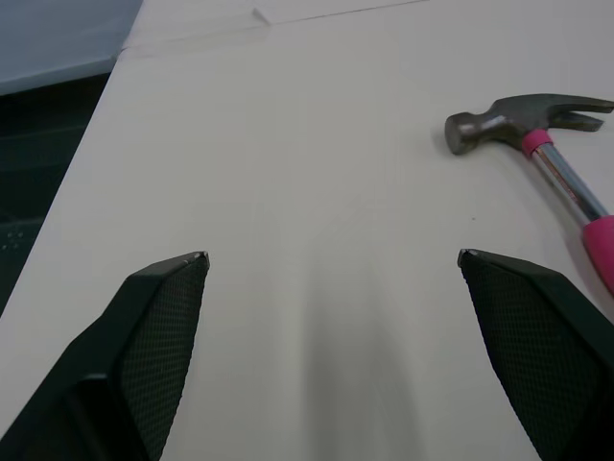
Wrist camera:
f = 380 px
Say the depth of the spot at pixel x=554, y=216. Answer: about 16.9 cm
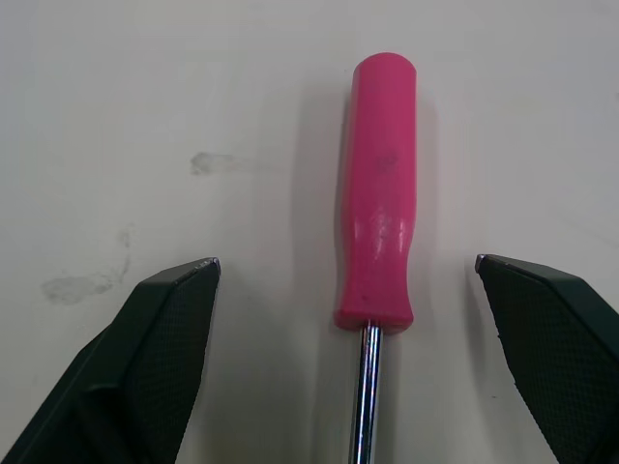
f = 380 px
Say the depth of the spot at pixel x=299, y=172. Answer: about 13.0 cm
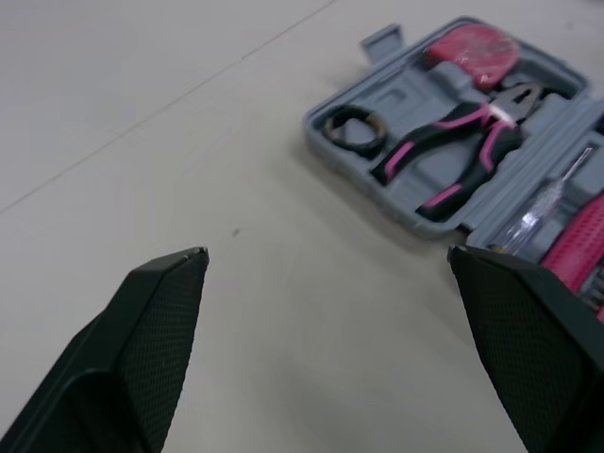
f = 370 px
Say the depth of the spot at pixel x=225, y=230. Answer: about 22.6 cm
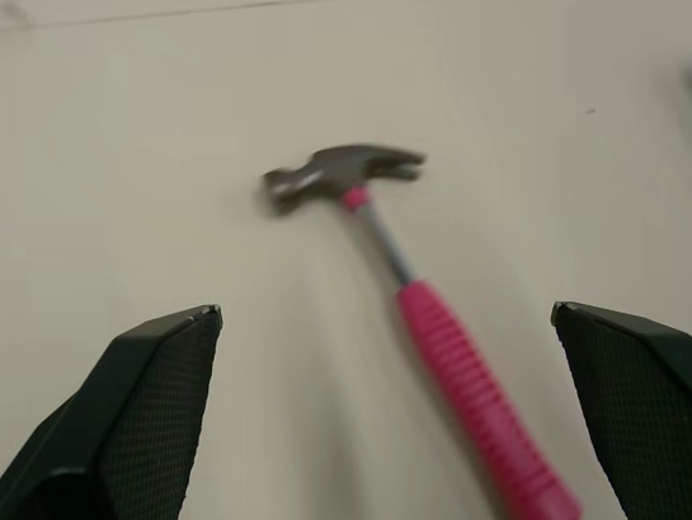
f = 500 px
Say the depth of the spot at pixel x=348, y=162. Answer: about 23.0 cm
